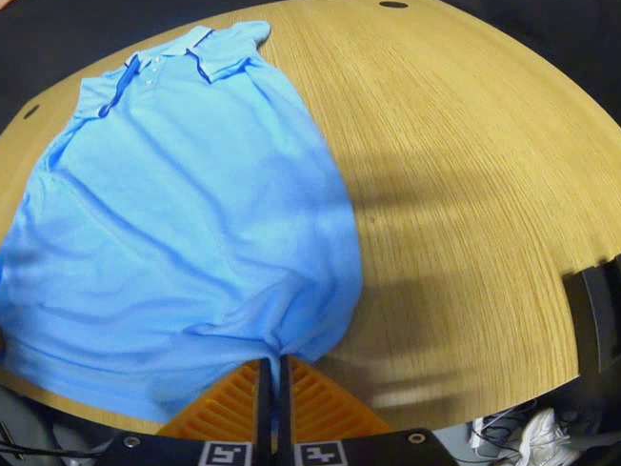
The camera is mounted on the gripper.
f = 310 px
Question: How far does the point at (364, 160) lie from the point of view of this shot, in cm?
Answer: 20.3 cm

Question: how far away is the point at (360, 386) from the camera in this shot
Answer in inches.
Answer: 5.3 in

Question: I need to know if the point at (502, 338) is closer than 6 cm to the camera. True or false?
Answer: false

